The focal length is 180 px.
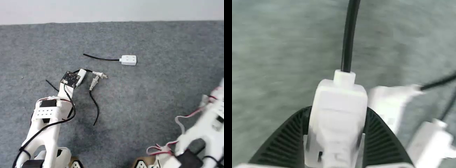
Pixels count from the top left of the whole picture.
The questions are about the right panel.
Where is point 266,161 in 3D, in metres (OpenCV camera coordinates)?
(-0.033, 0.033, 0.077)

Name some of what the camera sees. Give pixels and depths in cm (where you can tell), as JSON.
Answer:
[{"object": "white connector", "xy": [337, 122], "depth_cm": 10.9}, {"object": "loose plug", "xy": [389, 104]}]

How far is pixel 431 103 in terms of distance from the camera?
8.11 inches

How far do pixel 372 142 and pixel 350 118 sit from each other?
2.2cm

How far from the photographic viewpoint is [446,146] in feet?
0.667

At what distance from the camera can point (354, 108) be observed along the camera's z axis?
0.114 metres

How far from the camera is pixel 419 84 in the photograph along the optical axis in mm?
204

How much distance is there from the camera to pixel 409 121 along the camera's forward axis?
0.674 ft

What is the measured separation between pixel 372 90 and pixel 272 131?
0.111 m

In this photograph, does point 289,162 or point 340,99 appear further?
point 340,99

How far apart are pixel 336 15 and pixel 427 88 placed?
0.129 m

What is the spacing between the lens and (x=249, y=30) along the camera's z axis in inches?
7.15

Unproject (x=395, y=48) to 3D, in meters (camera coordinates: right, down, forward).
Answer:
(0.057, -0.039, 0.199)

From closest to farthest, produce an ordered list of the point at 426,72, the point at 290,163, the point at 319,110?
1. the point at 290,163
2. the point at 319,110
3. the point at 426,72

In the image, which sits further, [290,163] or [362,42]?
[362,42]

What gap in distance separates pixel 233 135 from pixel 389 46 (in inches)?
7.32

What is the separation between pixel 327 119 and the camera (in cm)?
10.9

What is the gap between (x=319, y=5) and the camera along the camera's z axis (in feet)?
0.618
